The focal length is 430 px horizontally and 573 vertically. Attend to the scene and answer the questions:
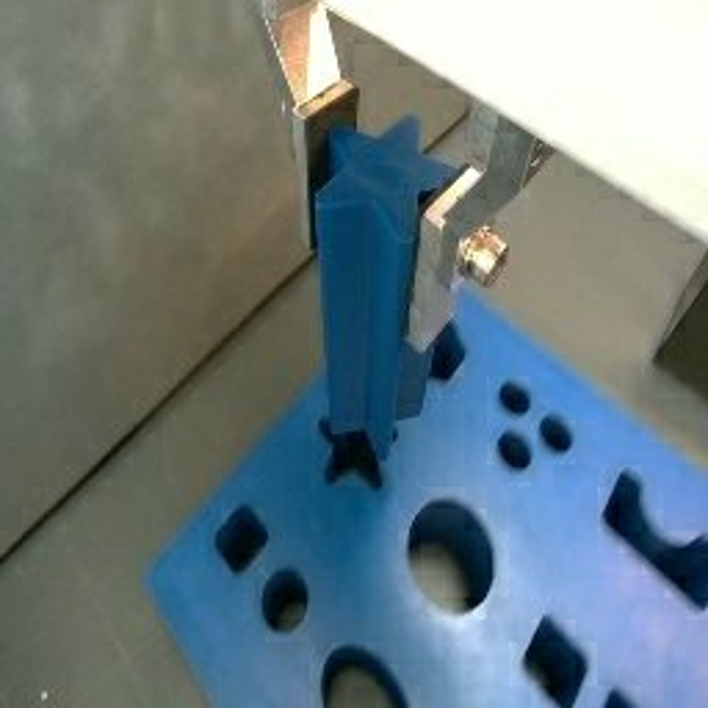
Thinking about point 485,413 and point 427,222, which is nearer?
point 427,222

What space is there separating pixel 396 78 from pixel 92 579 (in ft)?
1.38

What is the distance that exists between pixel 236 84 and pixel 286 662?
0.30 metres

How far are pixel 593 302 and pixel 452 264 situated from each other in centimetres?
30.4

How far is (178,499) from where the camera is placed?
0.28 m

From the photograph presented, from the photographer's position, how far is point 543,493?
0.23 m

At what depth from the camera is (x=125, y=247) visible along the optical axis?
297mm

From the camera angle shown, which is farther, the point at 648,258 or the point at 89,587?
the point at 648,258

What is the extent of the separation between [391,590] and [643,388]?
0.23 m

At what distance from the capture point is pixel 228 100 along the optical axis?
333 millimetres

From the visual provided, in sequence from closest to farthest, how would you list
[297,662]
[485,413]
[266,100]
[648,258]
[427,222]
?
[427,222], [297,662], [485,413], [266,100], [648,258]

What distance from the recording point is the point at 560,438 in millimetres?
252

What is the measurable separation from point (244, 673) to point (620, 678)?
16.6cm

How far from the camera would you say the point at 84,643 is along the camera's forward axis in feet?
0.80

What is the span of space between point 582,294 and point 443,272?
30.3cm

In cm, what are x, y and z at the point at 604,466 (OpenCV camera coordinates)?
(14.1, 4.5, 23.4)

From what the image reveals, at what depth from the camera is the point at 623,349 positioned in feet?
1.09

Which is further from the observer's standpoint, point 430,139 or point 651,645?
point 430,139

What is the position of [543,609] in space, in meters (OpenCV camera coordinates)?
(0.093, 0.089, 0.202)

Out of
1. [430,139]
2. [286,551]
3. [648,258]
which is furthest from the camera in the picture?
[430,139]

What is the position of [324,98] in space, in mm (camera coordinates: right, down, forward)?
(-6, -59, 131)

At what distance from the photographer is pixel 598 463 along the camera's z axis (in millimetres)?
235

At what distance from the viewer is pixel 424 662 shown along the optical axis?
193 millimetres
